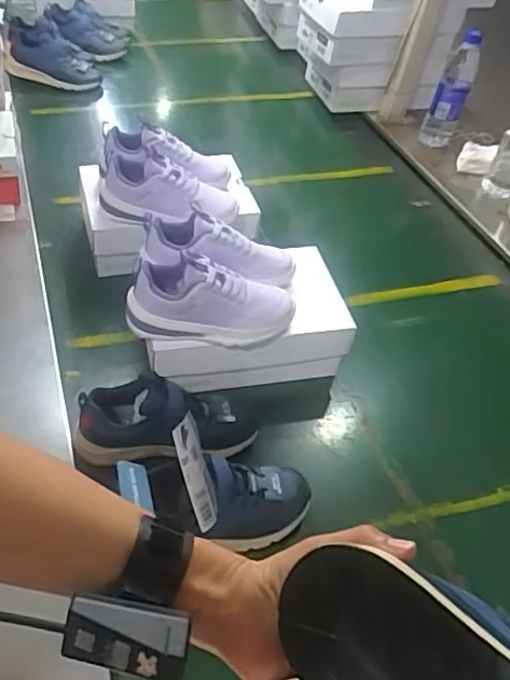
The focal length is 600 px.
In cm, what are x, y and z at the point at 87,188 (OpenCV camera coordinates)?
(-26.1, -23.7, 90.6)

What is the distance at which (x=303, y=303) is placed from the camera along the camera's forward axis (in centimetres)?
80.6

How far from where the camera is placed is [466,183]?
1.237 meters

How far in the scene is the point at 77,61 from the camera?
1.368m

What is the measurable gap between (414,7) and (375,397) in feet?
2.665

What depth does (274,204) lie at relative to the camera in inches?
53.15

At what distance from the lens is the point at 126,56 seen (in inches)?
58.59

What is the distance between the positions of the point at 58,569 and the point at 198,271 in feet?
1.304

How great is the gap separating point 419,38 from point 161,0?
3.694ft

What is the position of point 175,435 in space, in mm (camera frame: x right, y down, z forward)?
(-88, 103, 659)

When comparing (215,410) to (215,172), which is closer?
(215,410)

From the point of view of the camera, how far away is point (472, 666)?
286 millimetres

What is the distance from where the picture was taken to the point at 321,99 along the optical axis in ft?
4.602

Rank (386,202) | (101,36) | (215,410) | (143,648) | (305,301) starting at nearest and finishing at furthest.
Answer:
1. (143,648)
2. (215,410)
3. (305,301)
4. (386,202)
5. (101,36)

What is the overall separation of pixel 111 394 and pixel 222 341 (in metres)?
0.150

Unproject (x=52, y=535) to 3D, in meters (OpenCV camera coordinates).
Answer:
(-0.123, 0.118, 0.363)

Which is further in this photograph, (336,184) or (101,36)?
(101,36)

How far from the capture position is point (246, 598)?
373mm

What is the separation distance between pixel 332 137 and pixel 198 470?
95.8cm

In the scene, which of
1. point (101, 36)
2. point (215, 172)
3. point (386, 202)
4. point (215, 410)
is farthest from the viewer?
point (101, 36)

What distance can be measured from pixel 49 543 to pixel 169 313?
38.0 centimetres

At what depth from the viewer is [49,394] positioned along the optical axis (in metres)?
0.767

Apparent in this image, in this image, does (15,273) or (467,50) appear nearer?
(15,273)
